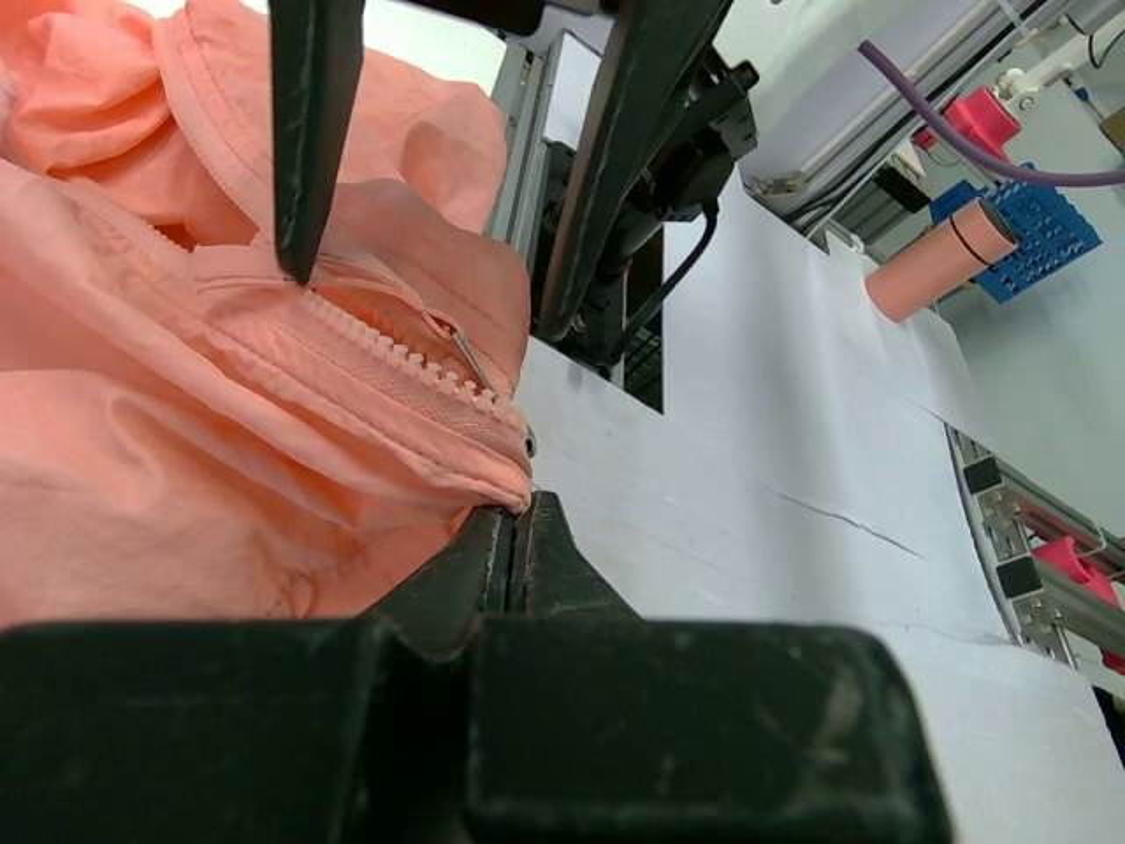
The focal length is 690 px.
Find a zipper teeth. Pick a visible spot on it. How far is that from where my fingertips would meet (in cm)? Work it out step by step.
Where the fingertips would meet: pixel (524, 506), depth ≈ 14.9 cm
Zipper teeth: pixel (380, 343), depth ≈ 12.5 cm
Forward = object depth − fingertip depth = 12.5 − 14.9 = -2.4 cm
Right of the fingertips ≈ -2.5 cm
Down from the fingertips ≈ -3.2 cm
Straight-line distance = √(forward² + right² + down²) = √((-2.4)² + (-2.5)² + (-3.2)²) = 4.7 cm
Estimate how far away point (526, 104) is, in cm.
54.4
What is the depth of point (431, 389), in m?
0.124
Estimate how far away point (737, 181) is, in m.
0.698
